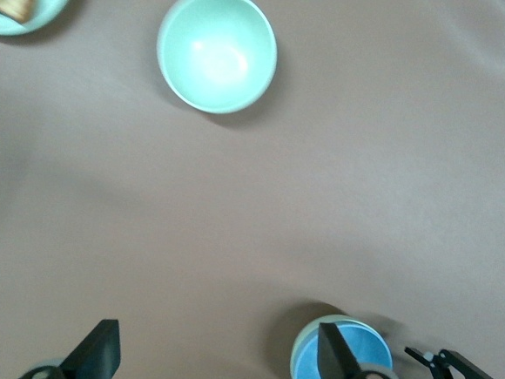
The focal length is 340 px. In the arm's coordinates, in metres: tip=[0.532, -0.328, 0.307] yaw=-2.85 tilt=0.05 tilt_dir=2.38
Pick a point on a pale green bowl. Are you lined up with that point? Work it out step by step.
Pale green bowl: at (217, 43)
Where the gripper would land: (227, 228)
Gap right in the image ≈ -0.008 m
Gap up in the image ≈ 0.240 m
Image right, in the arm's axes = (cos(yaw), sin(yaw)) = (cos(-2.85), sin(-2.85)) = (-0.958, -0.287)
Image up, in the arm's axes = (-sin(yaw), cos(yaw)) = (0.287, -0.958)
Move = gap right × image right + gap up × image up = -0.008 × (-0.958, -0.287) + 0.240 × (0.287, -0.958) = (0.077, -0.228) m
Goal = tip + move = (0.532, -0.328) + (0.077, -0.228) = (0.609, -0.556) m
Distance to move = √(0.077² + (-0.228)²) = 0.241 m
Lined up (within 0.02 m)? 0.241 ≥ 0.02, so no
